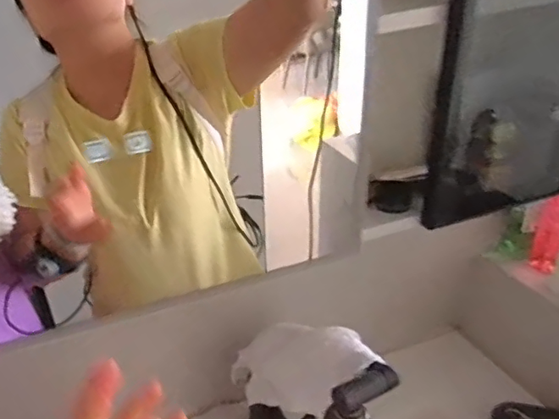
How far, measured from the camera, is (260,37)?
719 millimetres

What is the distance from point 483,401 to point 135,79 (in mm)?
659

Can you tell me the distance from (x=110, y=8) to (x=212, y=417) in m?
0.586

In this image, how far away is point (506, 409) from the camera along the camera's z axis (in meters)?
0.756

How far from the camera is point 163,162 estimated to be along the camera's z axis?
0.792 m

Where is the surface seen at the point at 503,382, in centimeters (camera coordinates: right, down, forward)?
(31.8, 24.9, 82.1)

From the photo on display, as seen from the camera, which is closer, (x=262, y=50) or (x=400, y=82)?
(x=262, y=50)

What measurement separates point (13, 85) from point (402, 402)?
55.75 inches

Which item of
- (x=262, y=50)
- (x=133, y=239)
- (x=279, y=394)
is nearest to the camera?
(x=279, y=394)

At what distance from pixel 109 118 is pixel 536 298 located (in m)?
0.646

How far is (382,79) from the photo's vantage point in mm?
836

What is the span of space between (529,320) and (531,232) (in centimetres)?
12.3

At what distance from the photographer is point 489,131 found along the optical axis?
0.650 meters

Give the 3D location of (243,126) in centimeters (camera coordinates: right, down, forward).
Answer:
(-12.5, -27.5, 184.2)

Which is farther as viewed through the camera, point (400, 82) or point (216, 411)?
point (400, 82)

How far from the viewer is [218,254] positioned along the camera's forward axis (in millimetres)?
916

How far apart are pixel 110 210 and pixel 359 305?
428 mm

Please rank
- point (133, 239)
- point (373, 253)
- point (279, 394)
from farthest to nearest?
1. point (373, 253)
2. point (133, 239)
3. point (279, 394)

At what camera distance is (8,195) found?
752 mm

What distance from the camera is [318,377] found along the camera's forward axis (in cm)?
62.6

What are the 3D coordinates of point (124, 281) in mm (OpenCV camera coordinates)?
(-245, 114, 838)

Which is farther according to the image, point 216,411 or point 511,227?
point 511,227

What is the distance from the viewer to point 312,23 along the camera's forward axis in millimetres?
686
